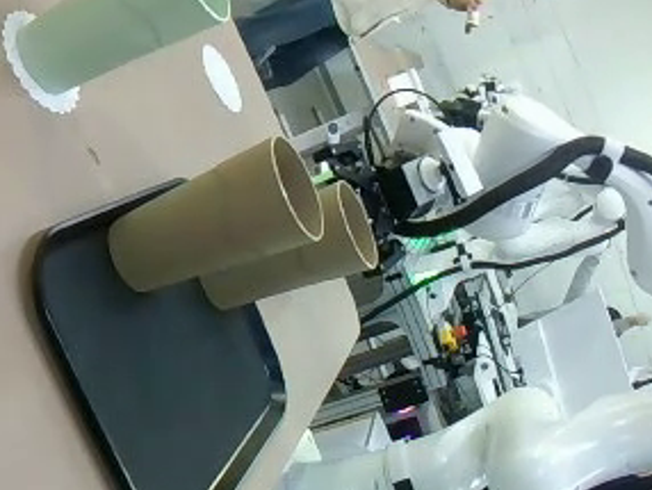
**I need to know which is nearer the camera, the spot at pixel x=46, y=126 or the spot at pixel x=343, y=265.
(A) the spot at pixel x=343, y=265
(B) the spot at pixel x=46, y=126**
(B)

**Give me the direct distance from the spot at pixel x=117, y=240 to the spot at pixel x=491, y=438.
(A) 110.0 centimetres
(B) 332.7 centimetres
(C) 63.3 centimetres
(D) 191.3 centimetres**
(C)

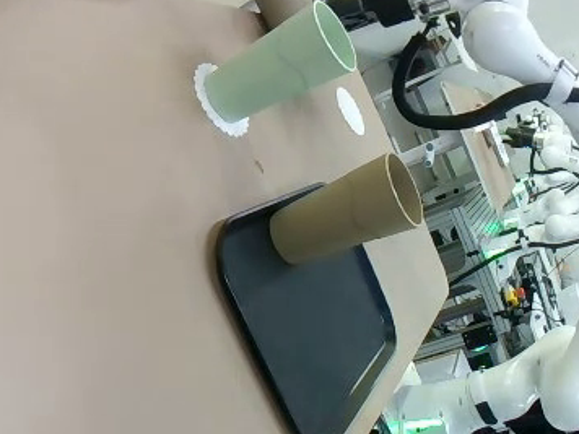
**I need to know which is nearer the camera, the spot at pixel x=383, y=345 or the spot at pixel x=161, y=308.
(A) the spot at pixel x=161, y=308
(B) the spot at pixel x=383, y=345**
(A)

**Give me the direct distance from the spot at pixel x=205, y=238 to the spot at pixel x=90, y=386.
(A) 21.3 centimetres
(B) 8.2 centimetres
(C) 34.4 centimetres
(D) 13.2 centimetres**
(A)

